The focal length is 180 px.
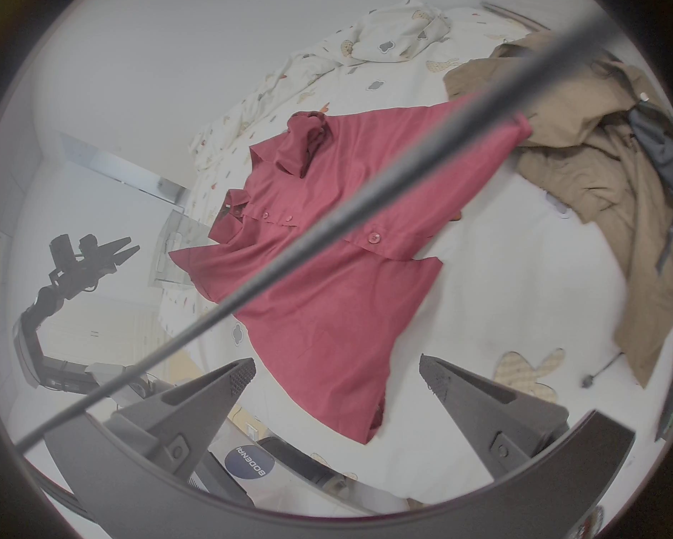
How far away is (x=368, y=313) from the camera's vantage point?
0.590 feet

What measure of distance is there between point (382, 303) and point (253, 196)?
1.266 feet

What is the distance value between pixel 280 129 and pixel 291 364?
627 millimetres

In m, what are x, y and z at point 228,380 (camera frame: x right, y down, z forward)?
(-0.052, 0.053, 0.074)

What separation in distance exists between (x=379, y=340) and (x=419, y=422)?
0.103 meters

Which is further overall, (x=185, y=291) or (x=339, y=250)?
(x=185, y=291)

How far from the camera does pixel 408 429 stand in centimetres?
14.9

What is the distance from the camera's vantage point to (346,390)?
0.533 ft

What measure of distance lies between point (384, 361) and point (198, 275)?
401mm

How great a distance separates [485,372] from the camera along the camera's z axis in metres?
0.127

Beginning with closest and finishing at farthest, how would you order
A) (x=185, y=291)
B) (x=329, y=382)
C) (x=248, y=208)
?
(x=329, y=382)
(x=248, y=208)
(x=185, y=291)

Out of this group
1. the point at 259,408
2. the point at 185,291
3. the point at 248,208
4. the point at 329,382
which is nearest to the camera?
the point at 329,382

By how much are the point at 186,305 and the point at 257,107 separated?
33.21 inches

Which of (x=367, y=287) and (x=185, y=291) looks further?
(x=185, y=291)

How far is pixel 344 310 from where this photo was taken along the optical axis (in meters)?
0.199

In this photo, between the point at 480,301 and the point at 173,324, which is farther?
the point at 173,324

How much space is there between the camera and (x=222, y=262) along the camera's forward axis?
0.338 metres

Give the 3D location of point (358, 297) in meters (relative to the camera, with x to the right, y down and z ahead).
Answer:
(0.023, 0.030, 0.194)

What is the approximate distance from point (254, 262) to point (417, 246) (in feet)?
0.928

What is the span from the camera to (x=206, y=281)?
1.144 feet

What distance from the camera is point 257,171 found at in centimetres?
42.7

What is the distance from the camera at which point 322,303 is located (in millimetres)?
221

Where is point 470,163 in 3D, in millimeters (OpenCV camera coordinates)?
(136, -107, 146)
